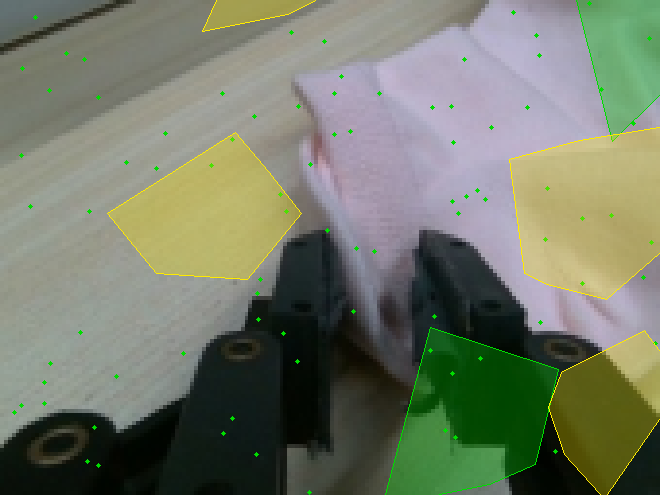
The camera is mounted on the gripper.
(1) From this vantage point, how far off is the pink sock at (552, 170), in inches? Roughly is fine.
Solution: Measured from the camera, the pink sock at (552, 170) is 4 inches away.
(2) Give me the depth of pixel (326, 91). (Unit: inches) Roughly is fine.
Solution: The depth of pixel (326, 91) is 4 inches.
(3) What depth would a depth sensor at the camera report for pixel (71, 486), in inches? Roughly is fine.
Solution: The range from the camera to pixel (71, 486) is 2 inches.
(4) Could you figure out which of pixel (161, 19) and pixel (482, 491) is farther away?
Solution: Given pixel (161, 19) and pixel (482, 491), the farther one from the lens is pixel (161, 19).
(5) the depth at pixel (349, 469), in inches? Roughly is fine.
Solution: The estimated depth of pixel (349, 469) from the camera is 4 inches.
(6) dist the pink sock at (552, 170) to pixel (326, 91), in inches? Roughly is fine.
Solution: From the pink sock at (552, 170) to pixel (326, 91) it is 2 inches.
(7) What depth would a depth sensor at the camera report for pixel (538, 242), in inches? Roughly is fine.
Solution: The z-distance from the camera to pixel (538, 242) is 4 inches.
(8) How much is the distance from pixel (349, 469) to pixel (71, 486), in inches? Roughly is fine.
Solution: The estimated distance from pixel (71, 486) to pixel (349, 469) is 2 inches.
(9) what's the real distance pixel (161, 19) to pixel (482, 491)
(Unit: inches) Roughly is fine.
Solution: Going straight from pixel (161, 19) to pixel (482, 491) covers 7 inches.
